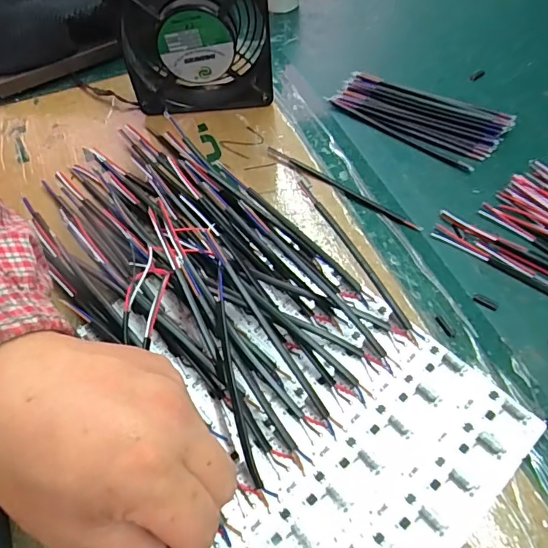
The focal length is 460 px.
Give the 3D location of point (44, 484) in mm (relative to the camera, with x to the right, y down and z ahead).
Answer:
(-84, 77, 169)

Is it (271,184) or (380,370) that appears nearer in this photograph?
(380,370)

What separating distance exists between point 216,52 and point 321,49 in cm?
14.6

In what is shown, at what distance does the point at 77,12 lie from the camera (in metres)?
0.425

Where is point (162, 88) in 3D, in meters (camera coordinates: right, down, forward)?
(-0.099, -0.164, 0.408)

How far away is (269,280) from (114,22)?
320 mm

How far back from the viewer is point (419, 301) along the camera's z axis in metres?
0.308

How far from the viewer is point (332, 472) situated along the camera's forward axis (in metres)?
0.249

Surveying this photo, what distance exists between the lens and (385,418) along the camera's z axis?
262 mm

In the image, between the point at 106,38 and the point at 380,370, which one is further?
the point at 106,38

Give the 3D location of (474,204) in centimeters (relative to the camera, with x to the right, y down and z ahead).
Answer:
(15.1, -5.3, 35.0)

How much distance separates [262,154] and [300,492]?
257mm

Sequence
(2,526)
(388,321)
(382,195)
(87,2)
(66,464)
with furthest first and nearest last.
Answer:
(87,2) > (382,195) > (388,321) > (2,526) > (66,464)

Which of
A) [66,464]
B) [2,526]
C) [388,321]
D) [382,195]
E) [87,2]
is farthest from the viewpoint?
[87,2]

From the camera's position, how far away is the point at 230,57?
377mm

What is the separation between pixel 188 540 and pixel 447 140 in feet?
1.122

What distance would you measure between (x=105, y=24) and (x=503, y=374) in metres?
0.454

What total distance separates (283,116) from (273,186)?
0.274ft

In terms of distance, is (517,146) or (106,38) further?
(106,38)

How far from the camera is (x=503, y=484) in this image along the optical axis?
240mm

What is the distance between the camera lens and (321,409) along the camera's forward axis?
262 millimetres

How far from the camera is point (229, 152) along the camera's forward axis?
39.2 centimetres

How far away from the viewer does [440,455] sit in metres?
0.250
